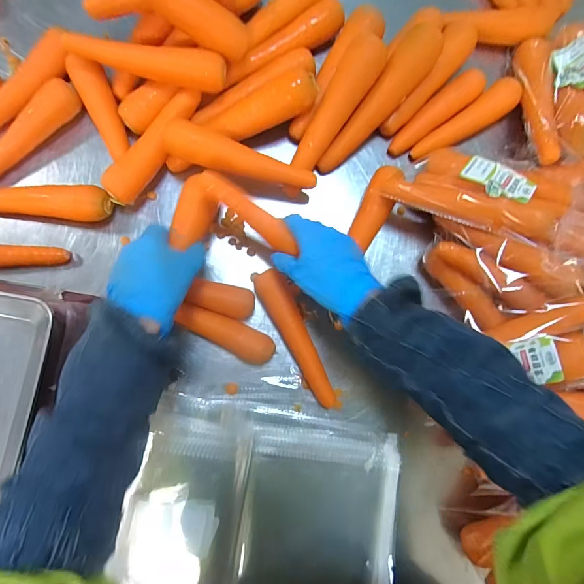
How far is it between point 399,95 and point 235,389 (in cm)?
42.2

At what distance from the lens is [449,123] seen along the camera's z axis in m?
0.50

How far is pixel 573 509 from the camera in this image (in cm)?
25.7

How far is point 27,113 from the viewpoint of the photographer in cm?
45.9

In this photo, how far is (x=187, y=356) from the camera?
0.47 meters

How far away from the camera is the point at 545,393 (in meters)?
0.30

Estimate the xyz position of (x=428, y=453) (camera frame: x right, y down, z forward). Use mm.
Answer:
(211, 248, 572)

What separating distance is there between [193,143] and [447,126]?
334 millimetres

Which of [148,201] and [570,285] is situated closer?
[570,285]

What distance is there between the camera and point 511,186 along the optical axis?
0.42 m

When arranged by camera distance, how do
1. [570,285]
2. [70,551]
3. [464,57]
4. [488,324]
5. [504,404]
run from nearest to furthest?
[70,551]
[504,404]
[570,285]
[488,324]
[464,57]

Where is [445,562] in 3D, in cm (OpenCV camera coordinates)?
(21.6, 37.8, 52.0)

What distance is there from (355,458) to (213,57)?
20.14 inches

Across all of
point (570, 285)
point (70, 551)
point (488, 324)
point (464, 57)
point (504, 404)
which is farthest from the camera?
point (464, 57)

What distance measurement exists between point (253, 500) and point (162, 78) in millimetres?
522

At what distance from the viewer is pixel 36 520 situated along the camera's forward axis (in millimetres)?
256

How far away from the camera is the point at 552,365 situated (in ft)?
1.29

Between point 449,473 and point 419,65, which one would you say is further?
point 449,473

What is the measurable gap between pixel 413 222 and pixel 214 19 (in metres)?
0.35

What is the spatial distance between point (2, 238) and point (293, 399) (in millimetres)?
431

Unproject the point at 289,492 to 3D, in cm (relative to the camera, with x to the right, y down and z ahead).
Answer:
(-0.3, 25.3, 47.0)

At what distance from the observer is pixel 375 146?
0.52 metres
